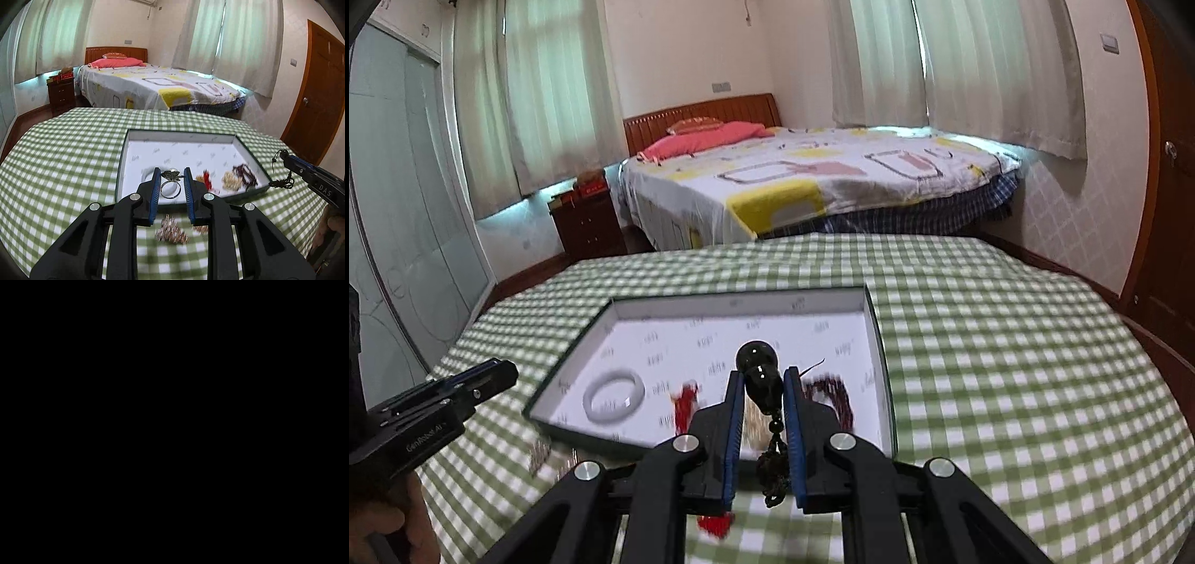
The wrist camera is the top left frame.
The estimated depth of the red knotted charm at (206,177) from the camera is 24.8 centimetres.
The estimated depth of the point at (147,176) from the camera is 25.4 centimetres.
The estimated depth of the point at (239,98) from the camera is 140.1 centimetres.
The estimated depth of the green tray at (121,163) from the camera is 24.0 centimetres.
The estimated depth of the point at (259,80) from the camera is 126.6 centimetres.
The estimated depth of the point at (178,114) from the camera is 58.2 centimetres.
